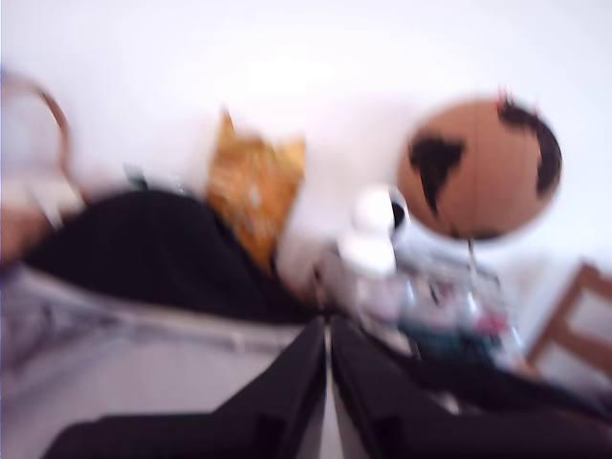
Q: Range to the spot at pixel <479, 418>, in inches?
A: 2.2
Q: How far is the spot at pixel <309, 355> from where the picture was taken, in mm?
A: 103
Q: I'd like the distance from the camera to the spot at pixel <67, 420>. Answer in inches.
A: 14.4
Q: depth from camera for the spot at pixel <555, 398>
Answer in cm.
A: 54.2
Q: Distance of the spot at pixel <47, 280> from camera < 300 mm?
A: No.
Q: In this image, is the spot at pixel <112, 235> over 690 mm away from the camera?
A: No.
